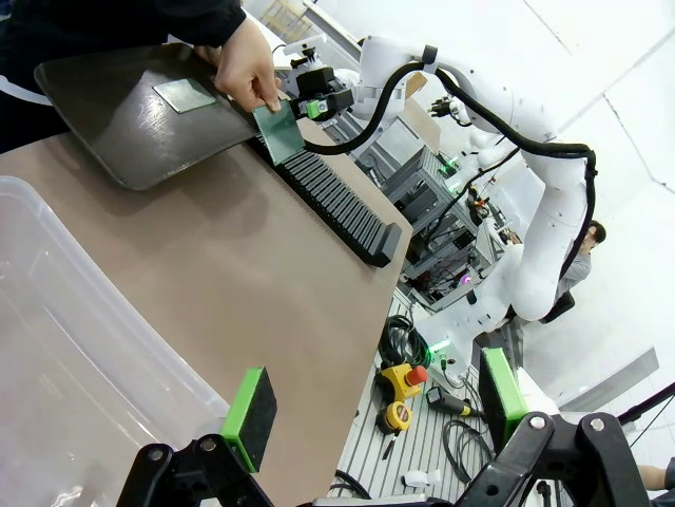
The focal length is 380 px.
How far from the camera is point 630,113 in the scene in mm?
2909

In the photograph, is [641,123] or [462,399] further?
[641,123]

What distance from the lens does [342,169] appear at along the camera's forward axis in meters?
1.01

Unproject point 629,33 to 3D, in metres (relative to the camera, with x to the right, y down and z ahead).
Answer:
(2.971, -2.297, 2.548)

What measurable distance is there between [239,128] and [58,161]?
35.3 centimetres

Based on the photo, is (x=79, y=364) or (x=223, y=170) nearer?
(x=79, y=364)

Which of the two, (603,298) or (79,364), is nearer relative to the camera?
(79,364)

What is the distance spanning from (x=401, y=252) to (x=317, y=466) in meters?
0.66

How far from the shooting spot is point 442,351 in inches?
38.86

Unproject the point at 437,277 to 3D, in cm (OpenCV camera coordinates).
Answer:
(81.5, 14.7, 305.1)

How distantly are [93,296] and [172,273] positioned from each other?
6.92 inches

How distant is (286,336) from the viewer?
53.2cm

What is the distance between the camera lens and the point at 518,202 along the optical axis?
2812 mm

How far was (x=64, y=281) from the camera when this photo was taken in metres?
0.28

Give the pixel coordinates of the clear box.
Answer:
[63, 350]

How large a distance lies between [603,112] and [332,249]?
3.84 meters

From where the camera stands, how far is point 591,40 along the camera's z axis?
2753 mm

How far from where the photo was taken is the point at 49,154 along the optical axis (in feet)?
1.31

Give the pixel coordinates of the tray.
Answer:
(117, 127)
